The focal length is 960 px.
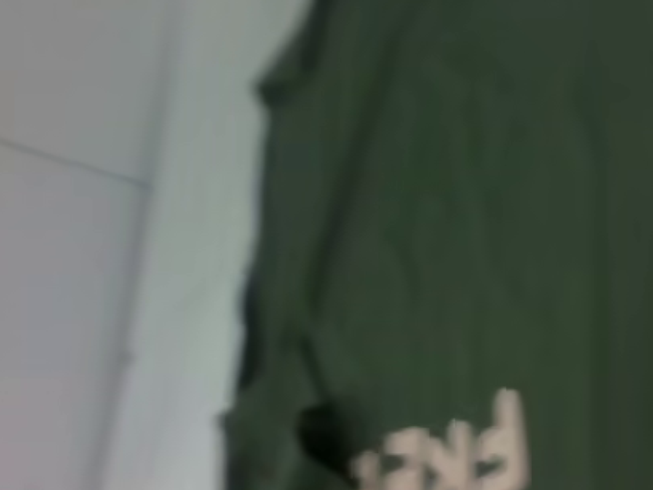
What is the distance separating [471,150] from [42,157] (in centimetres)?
75.1

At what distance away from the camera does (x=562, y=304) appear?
40.5 cm

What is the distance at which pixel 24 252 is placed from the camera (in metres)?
1.091

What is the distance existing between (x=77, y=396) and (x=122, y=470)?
128mm

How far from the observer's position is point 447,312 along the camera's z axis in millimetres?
488

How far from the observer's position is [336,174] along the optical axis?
0.670 metres

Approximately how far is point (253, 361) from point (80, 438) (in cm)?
40.7

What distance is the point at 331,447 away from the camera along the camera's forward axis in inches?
21.47

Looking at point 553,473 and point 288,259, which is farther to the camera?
point 288,259

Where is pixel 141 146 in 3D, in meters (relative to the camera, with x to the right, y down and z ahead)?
(-0.226, -0.121, 1.205)

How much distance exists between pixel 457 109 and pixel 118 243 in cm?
68.7

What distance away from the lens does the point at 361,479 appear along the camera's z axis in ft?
1.715

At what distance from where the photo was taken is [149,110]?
1.226 m

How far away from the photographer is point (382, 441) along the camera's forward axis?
513 mm

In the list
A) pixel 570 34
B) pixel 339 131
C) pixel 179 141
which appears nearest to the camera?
pixel 570 34

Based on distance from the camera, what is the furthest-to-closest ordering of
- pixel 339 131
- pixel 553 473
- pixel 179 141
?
pixel 179 141 → pixel 339 131 → pixel 553 473

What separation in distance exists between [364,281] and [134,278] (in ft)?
1.989

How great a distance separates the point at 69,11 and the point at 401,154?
0.764m

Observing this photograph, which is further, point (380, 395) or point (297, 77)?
point (297, 77)

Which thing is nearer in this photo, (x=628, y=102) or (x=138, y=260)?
(x=628, y=102)

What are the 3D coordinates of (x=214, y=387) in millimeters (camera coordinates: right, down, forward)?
(-89, 113, 778)

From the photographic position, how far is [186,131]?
1102 millimetres

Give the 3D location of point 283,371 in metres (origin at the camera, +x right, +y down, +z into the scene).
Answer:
(-0.029, 0.084, 0.645)
